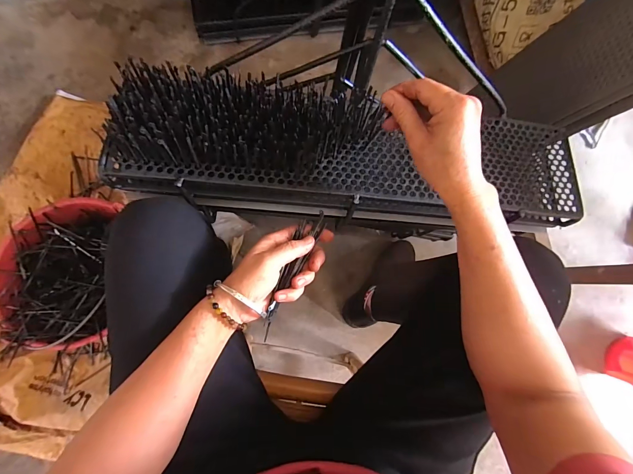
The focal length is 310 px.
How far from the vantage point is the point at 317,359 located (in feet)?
2.426

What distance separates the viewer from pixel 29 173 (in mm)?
740

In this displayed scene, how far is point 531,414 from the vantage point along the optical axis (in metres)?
0.277

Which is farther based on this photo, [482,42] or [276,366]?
[482,42]

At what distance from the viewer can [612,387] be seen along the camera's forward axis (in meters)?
0.802

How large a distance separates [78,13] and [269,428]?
1117 mm

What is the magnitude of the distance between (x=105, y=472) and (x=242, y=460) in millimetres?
172

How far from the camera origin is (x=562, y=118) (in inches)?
20.78

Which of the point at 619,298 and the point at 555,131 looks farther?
the point at 619,298

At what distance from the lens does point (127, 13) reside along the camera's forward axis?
0.860 metres

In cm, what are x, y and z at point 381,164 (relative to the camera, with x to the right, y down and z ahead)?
(8.6, -9.5, 40.9)

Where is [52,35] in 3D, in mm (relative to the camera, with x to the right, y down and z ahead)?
(-701, -534, 831)

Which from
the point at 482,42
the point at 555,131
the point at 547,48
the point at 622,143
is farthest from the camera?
the point at 622,143

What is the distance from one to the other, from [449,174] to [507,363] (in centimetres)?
18.6

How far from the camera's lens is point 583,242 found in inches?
34.86

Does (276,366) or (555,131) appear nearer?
(555,131)

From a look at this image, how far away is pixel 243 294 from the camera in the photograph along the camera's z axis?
30.5 cm

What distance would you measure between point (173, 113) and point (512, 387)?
440mm

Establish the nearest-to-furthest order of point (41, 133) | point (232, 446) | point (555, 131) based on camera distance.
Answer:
point (232, 446)
point (555, 131)
point (41, 133)

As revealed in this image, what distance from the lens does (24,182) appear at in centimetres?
73.7

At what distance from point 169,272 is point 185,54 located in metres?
0.773

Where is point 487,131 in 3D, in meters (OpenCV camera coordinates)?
(0.242, -0.149, 0.444)

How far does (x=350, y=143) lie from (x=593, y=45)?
0.410m
